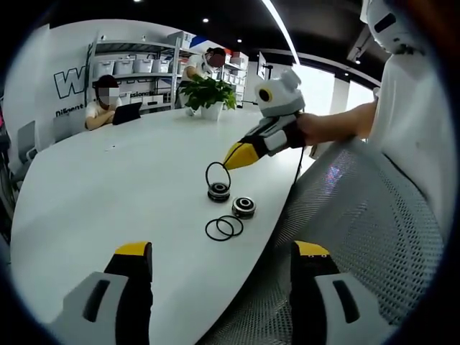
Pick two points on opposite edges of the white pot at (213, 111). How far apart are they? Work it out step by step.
Physical size ≈ 12.7 cm
Opposite edges: (201, 111), (221, 111)
Apparent size = 221 - 201 = 20 px
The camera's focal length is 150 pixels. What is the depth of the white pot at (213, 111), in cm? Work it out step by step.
Depth = focal length * physical size / apparent size = 150 * 12.7 / 20 = 95.2 cm
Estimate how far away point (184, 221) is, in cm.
23.5
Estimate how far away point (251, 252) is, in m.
0.197
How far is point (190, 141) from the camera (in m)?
0.552
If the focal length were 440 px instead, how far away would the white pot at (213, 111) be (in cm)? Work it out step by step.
Depth = focal length * physical size / apparent size = 440 * 12.7 / 20 = 279.4 cm
